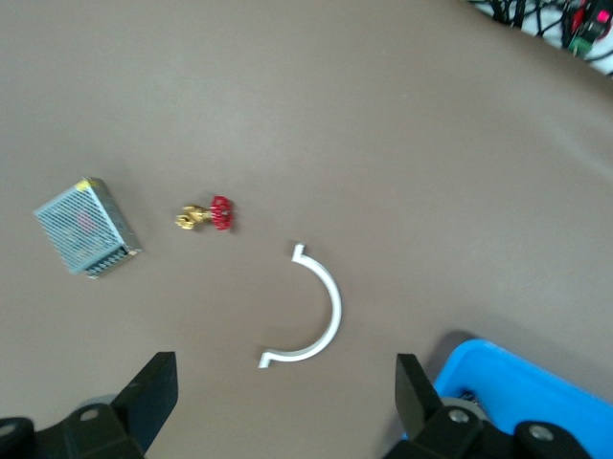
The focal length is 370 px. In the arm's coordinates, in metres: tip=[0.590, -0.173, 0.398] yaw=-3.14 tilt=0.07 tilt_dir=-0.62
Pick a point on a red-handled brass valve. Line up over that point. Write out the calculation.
Red-handled brass valve: pixel (217, 214)
Spot straight below the gripper: (318, 263)
Error right in the image: about -0.141 m
Error up in the image: about 0.075 m
Image right, in the arm's axes = (cos(yaw), sin(yaw)) = (cos(-3.14), sin(-3.14)) = (-1.000, -0.002)
Image up, in the arm's axes = (-sin(yaw), cos(yaw)) = (0.002, -1.000)
Move = error right * image right + error up * image up = -0.141 * (-1.000, -0.002) + 0.075 * (0.002, -1.000) = (0.141, -0.075) m
New position = tip + move = (0.590, -0.173) + (0.141, -0.075) = (0.731, -0.248) m
Length of the move = sqrt(0.141^2 + (-0.075)^2) = 0.160 m
Already lined up (within 0.02 m)? 0.160 >= 0.02, so no
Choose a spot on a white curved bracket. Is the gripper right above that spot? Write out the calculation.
White curved bracket: pixel (271, 354)
Spot straight below the gripper: (318, 263)
Error right in the image: about -0.073 m
Error up in the image: about -0.138 m
Image right, in the arm's axes = (cos(yaw), sin(yaw)) = (cos(-3.14), sin(-3.14)) = (-1.000, -0.002)
Image up, in the arm's axes = (-sin(yaw), cos(yaw)) = (0.002, -1.000)
Move = error right * image right + error up * image up = -0.073 * (-1.000, -0.002) + (-0.138) * (0.002, -1.000) = (0.073, 0.138) m
New position = tip + move = (0.590, -0.173) + (0.073, 0.138) = (0.663, -0.035) m
Length of the move = sqrt(0.073^2 + 0.138^2) = 0.156 m
Lined up (within 0.02 m)? 0.156 >= 0.02, so no
